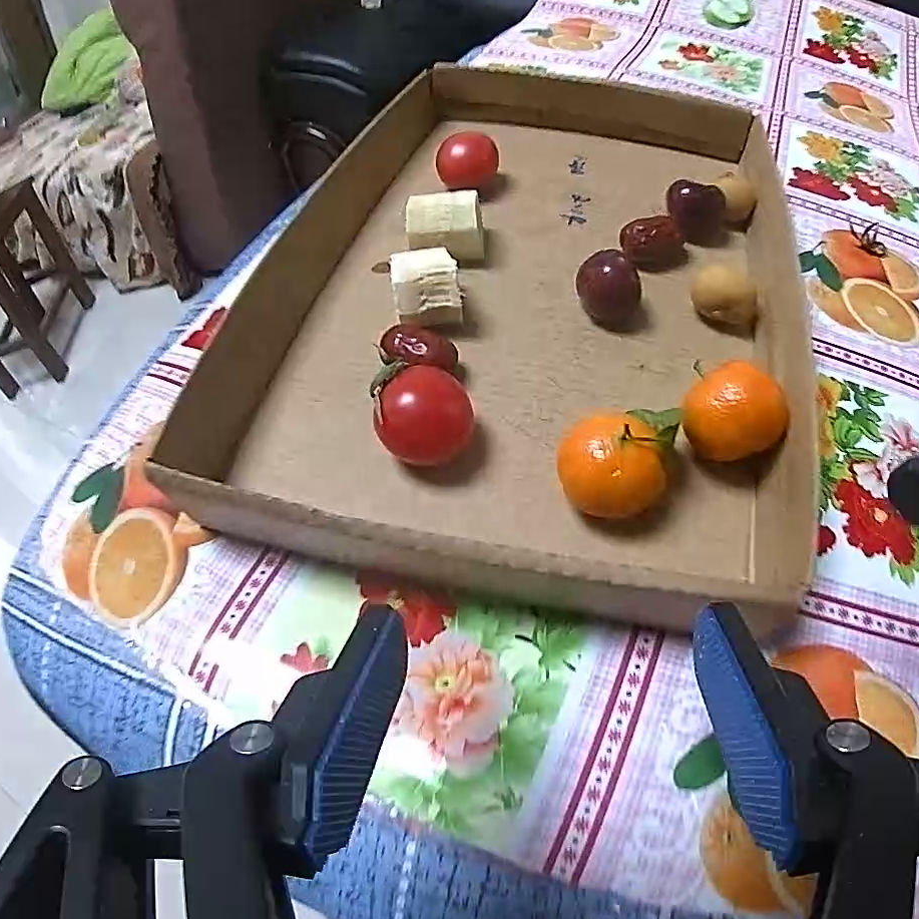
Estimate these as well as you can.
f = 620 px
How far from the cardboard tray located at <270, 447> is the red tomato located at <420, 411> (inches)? roughly 2.8 in
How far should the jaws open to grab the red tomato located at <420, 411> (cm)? Somewhere near 3.3 cm.
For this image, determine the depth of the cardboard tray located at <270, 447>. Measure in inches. Close to 8.5 in.
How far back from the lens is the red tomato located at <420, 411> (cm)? It's about 19.2 cm away.
